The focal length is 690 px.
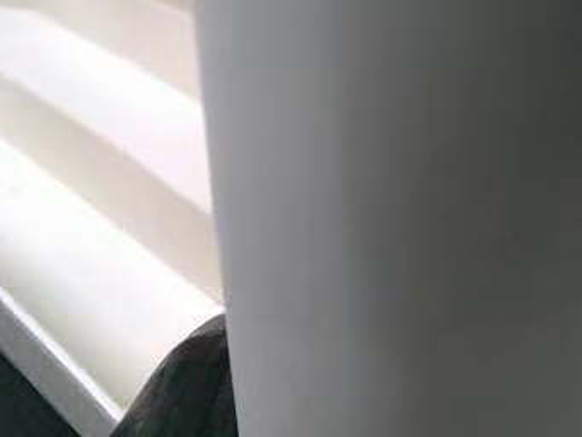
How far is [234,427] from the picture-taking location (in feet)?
0.20

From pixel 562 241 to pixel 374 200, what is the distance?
0.01m

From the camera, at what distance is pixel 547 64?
0.04 m

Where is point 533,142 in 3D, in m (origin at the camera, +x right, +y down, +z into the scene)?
(0.016, -0.005, 0.044)

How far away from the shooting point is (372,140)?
0.156ft

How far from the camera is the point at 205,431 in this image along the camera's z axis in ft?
0.20

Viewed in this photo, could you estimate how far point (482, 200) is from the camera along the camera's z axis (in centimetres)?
4.7

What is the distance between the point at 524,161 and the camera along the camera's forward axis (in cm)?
4.5

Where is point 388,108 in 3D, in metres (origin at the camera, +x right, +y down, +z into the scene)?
(0.006, -0.007, 0.046)

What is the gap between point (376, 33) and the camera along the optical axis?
0.144 feet

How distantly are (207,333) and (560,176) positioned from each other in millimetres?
41

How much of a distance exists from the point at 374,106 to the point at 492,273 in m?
0.01

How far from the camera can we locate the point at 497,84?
4.3cm

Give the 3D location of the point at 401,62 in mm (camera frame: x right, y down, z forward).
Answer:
(7, -10, 44)

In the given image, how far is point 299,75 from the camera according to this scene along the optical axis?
49mm
